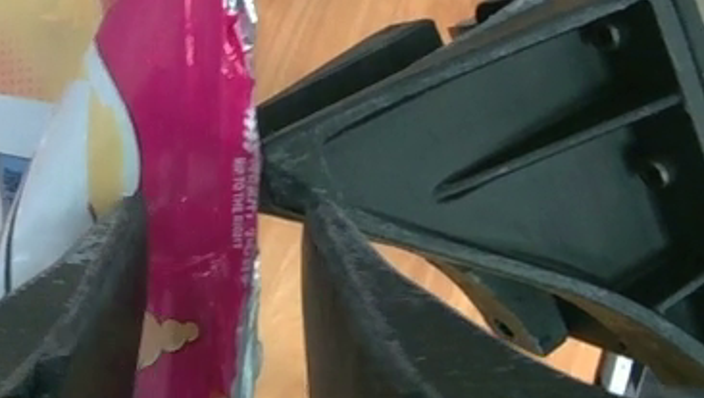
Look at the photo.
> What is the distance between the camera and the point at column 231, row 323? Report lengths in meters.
Depth: 0.145 m.
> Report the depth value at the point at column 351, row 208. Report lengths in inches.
The point at column 351, row 208 sits about 6.1 in away.
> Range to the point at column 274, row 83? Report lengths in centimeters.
44.1 cm, roughly.
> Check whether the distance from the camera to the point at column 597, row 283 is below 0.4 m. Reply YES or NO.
YES.
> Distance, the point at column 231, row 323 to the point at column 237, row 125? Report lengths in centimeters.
Somewhere around 3.4 cm.
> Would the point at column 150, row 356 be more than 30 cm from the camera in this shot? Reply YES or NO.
NO.
